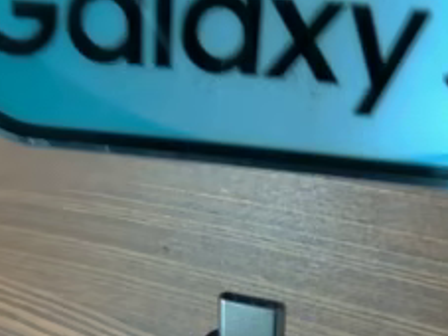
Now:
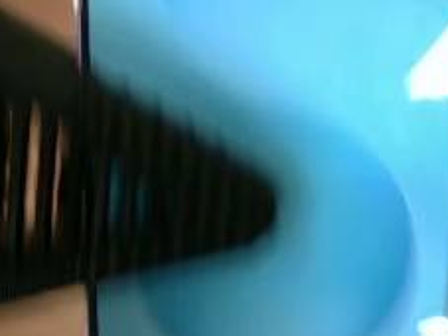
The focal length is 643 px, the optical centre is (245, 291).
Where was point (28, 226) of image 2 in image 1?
moved
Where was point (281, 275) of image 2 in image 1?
out of view
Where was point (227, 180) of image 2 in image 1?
moved
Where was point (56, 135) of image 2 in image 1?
moved
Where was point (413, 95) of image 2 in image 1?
out of view
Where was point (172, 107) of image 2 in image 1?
out of view
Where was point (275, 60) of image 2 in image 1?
out of view
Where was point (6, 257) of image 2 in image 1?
moved
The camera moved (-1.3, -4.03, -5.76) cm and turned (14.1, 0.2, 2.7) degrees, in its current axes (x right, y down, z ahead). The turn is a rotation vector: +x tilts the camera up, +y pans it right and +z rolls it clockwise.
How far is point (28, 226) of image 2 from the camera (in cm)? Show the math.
In image 1: it moved, so can't triangulate
Depth ≈ 10.7 cm
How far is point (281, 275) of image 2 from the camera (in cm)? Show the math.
In image 1: out of view, so can't triangulate
Depth ≈ 11.7 cm
